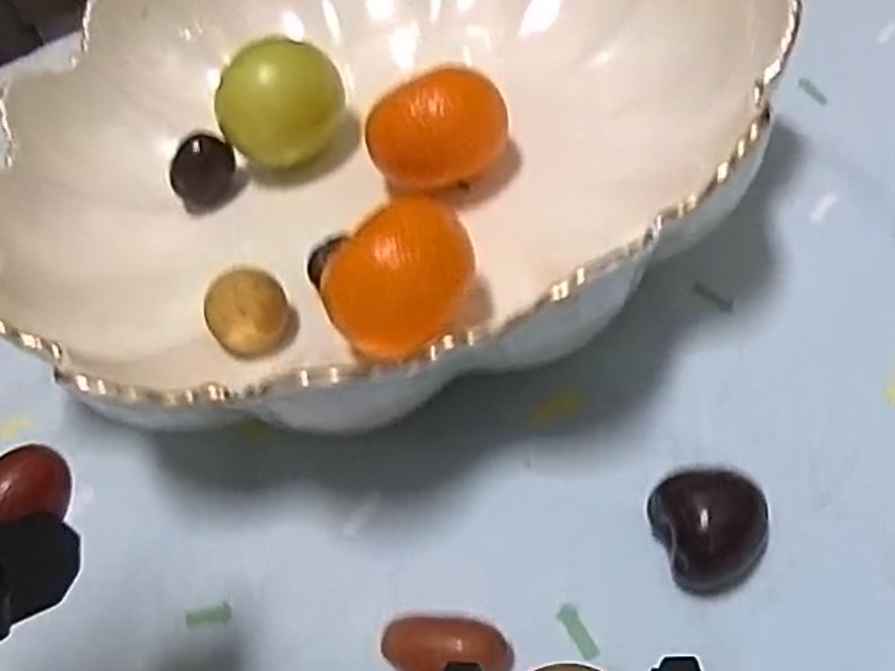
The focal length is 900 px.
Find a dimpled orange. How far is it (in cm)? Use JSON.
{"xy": [395, 280], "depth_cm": 23.6}
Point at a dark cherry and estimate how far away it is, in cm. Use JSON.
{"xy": [712, 517], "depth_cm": 20.9}
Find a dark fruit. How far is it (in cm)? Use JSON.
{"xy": [201, 174], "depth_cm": 29.9}
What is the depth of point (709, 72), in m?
0.28
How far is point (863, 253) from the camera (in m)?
0.27
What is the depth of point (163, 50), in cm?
32.8
